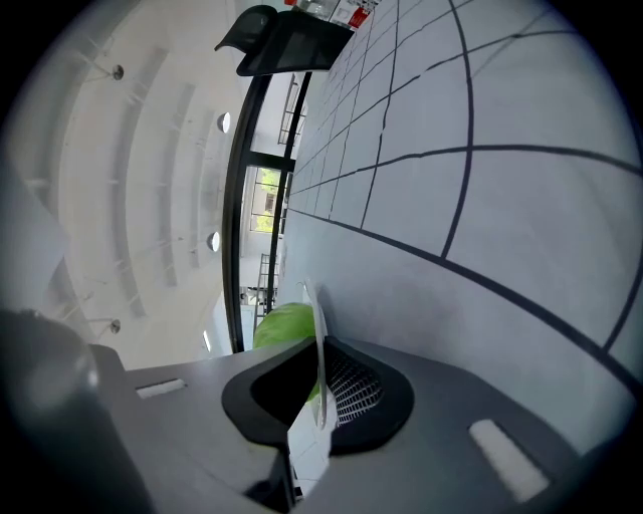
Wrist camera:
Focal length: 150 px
The distance between the lens and pixel (x=224, y=246) is 615 millimeters.
Between pixel (x=239, y=201) and pixel (x=239, y=324), the greater distance from the camera belongs to pixel (x=239, y=324).
In this image, the depth of pixel (x=234, y=339) is roughly 776 millimeters.
From the viewpoint of this photo, pixel (x=181, y=254) is 3538 millimeters away.
Of pixel (x=236, y=159) and pixel (x=235, y=346), the one nearer the lens is pixel (x=236, y=159).
The distance of pixel (x=181, y=254) from pixel (x=235, y=346) is about 4604 millimeters.
Straight-line distance, pixel (x=224, y=246) to pixel (x=239, y=201): 212 millimeters.
